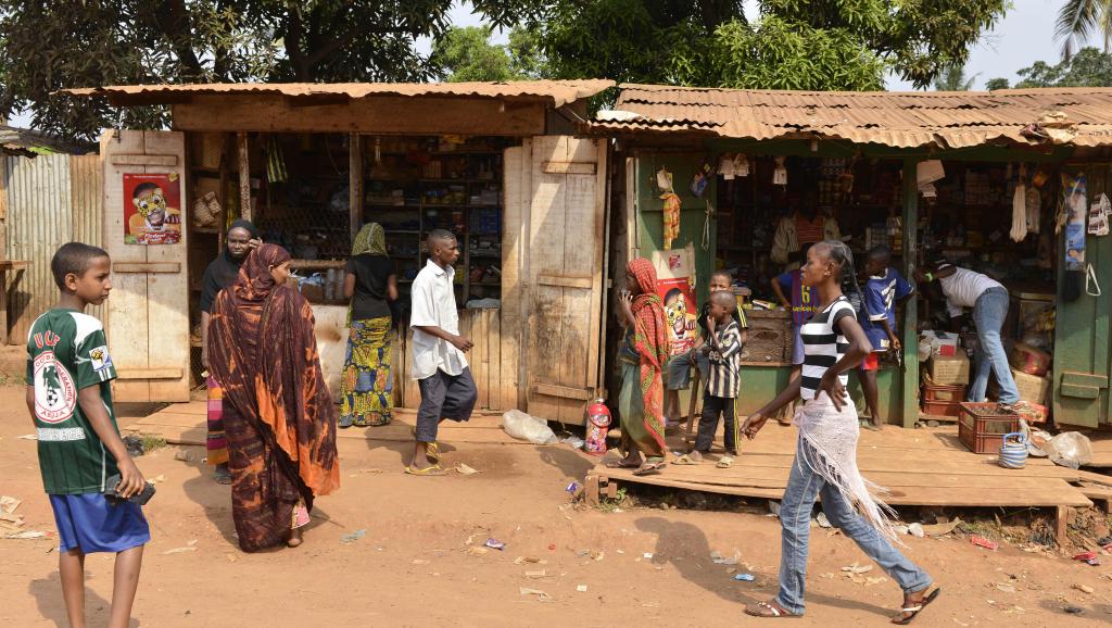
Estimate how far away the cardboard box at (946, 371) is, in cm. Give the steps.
Opposite edges: (928, 369), (969, 369)
Physical size ≈ 35.0 cm
Apparent size = 969 - 928 = 41 px
Focal length ≈ 920 px
Distance = focal length × physical size / apparent size = 920 × 35.0 / 41 = 785.4 cm
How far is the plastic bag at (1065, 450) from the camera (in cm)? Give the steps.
Opposite edges: (1044, 450), (1093, 450)
Physical size ≈ 35.8 cm
Apparent size = 1093 - 1044 = 49 px
Distance = focal length × physical size / apparent size = 920 × 35.8 / 49 = 672.2 cm
